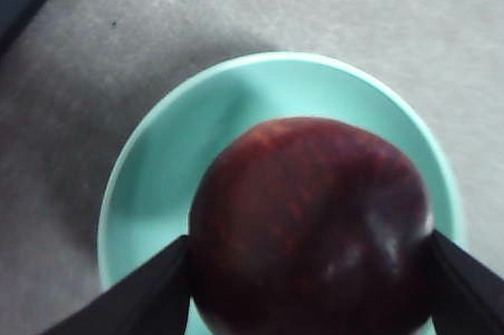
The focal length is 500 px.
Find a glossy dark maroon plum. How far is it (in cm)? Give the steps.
Pixel: (311, 219)
Edge pixels: (191, 246), (424, 246)
Size in the image = 424 - 191 = 233 px
Physical size ~ 5.0 cm
Distance = focal length * physical size / size in the image = 500 * 5.0 / 233 = 10.7 cm
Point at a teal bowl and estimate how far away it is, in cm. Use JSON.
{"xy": [240, 92], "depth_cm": 18.8}
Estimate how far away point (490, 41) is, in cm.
26.5
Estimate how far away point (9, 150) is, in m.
0.20
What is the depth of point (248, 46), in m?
0.23
